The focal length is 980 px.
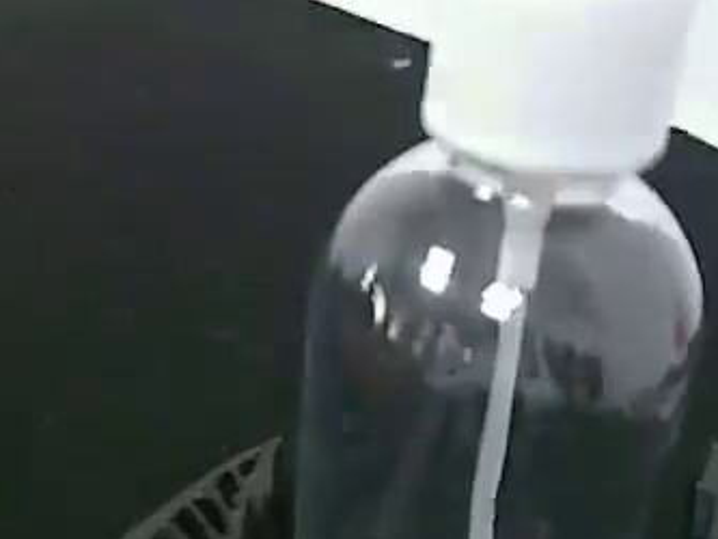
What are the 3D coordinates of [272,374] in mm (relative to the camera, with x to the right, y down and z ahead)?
(-20, 24, 222)

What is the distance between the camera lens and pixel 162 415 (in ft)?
0.67

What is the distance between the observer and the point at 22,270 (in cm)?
24.0

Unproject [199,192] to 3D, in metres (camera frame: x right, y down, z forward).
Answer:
(-0.045, -0.022, 0.279)

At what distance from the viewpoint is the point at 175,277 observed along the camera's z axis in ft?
0.80

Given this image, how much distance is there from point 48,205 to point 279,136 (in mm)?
78

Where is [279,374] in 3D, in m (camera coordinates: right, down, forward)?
(-0.018, 0.024, 0.222)

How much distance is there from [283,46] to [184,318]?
167mm

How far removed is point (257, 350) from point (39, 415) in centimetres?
5.0

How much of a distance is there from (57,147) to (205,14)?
11.8cm

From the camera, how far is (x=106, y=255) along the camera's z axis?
249 mm

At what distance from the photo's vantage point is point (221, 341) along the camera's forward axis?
0.23 meters

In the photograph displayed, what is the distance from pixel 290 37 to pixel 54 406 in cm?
21.1

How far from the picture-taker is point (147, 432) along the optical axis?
20.1 centimetres

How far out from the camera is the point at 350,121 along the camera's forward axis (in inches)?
12.83

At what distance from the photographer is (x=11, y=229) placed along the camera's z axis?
0.831 feet

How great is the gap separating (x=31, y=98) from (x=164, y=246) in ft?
0.31

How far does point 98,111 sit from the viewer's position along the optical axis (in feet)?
1.02
